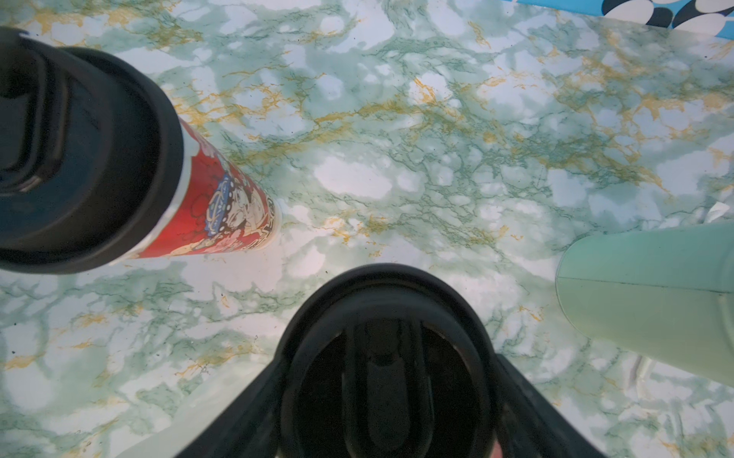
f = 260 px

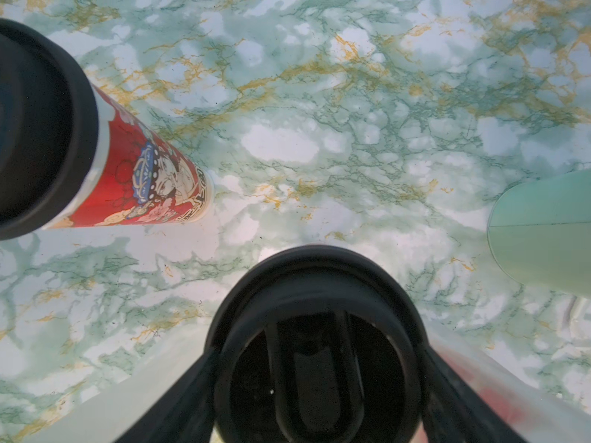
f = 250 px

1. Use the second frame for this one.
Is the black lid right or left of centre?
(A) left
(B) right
A
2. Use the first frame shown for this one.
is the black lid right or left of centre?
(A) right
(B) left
B
